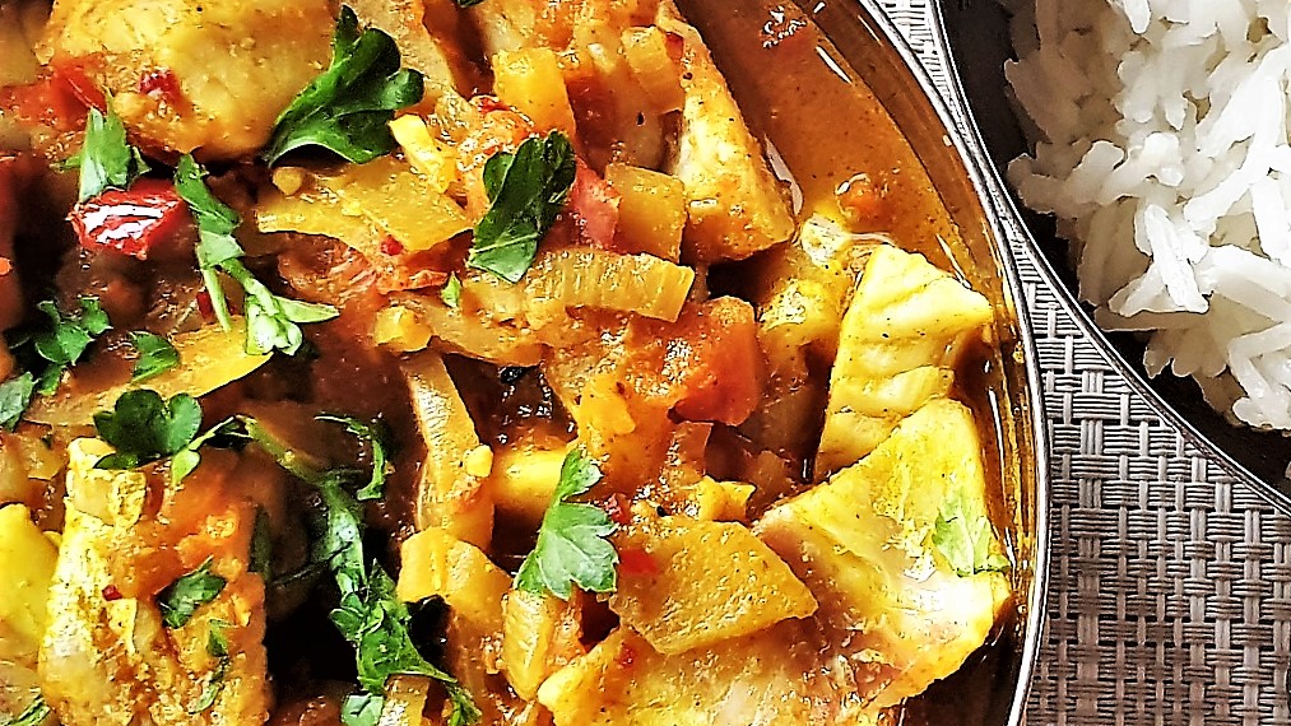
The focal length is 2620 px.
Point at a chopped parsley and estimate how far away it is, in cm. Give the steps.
Pixel: (230, 263)
Edges: (176, 164), (293, 354)
Size in pixels = √((293 - 176)² + (354 - 164)²) = 223 px
Physical size ≈ 2.4 cm
Distance from the camera = focal length × physical size / size in pixels = 2620 × 2.4 / 223 = 28.2 cm
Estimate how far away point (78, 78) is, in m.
0.28
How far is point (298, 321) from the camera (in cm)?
27.6
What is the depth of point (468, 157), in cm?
27.7
